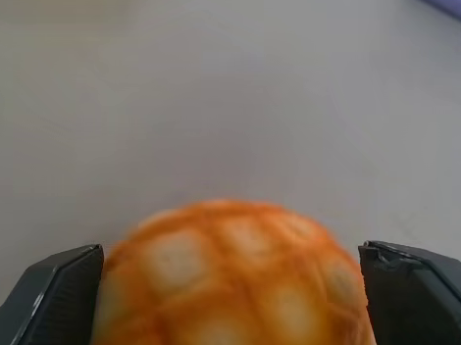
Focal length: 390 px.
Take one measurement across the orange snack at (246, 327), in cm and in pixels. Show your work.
Real size ≈ 6.4 cm
Endpoints: (94, 327), (372, 327)
Size in pixels = 372 - 94 = 278 px
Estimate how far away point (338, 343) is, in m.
0.08
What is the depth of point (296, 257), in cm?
9.4
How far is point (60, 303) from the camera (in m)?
0.07
